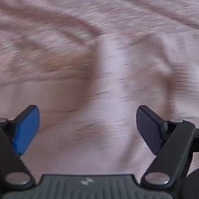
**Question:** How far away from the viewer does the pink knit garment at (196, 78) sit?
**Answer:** 23.9cm

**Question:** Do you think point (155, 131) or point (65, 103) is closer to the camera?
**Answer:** point (155, 131)

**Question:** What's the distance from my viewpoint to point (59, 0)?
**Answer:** 40.1cm

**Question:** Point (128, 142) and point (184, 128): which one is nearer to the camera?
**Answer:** point (184, 128)

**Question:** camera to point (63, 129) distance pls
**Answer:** 21.5cm

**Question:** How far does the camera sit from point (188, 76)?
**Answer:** 23.8cm

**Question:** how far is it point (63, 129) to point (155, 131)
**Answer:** 12.0cm

